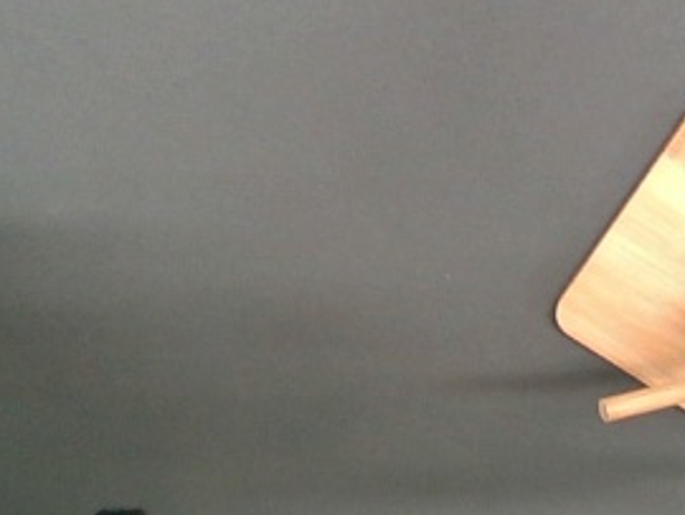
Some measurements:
(1) need distance the surface at (x=523, y=348) to the surface at (x=69, y=468)
I need it in cm. No need to be exact. Spell it out.
Solution: thirty-one centimetres
(2) Need depth of the surface at (x=59, y=338) from the camera. I need it in cm. No need to be exact. Spell it out.
Solution: sixty-five centimetres
(3) Give the depth of the surface at (x=209, y=341) relative to the camera. I need it in cm. No need to be exact. Spell it out.
Solution: sixty-three centimetres
(4) Has the surface at (x=69, y=468) got more than 95 centimetres of space between it and the camera? (Y/N)
Solution: N
(5) depth from camera for the surface at (x=607, y=490)
I need it in cm. No need to be exact. Spell it out.
Solution: sixty centimetres
(6) What's the distance from my viewpoint to the surface at (x=457, y=262) in cm? No need to be exact. Spell it out.
Solution: fifty-nine centimetres
